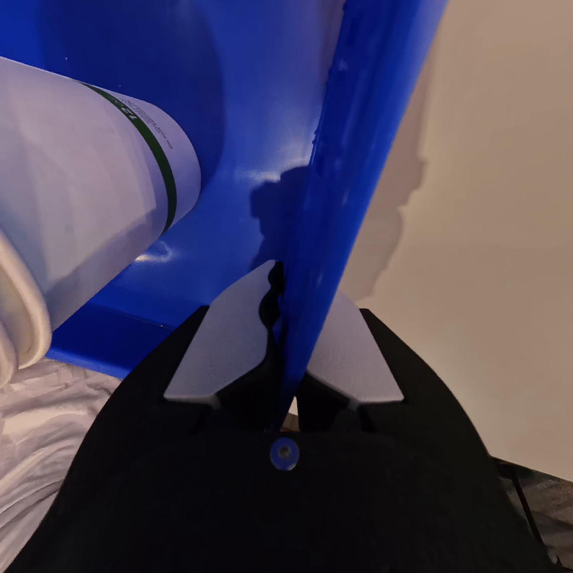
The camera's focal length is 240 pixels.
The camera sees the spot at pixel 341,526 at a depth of 4.0 centimeters.
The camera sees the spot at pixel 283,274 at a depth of 13.3 centimeters.
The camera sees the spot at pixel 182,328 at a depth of 8.3 centimeters.
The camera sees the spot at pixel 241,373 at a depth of 6.8 centimeters.
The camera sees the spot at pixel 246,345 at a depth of 7.8 centimeters.
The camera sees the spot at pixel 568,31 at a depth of 10.5 centimeters.
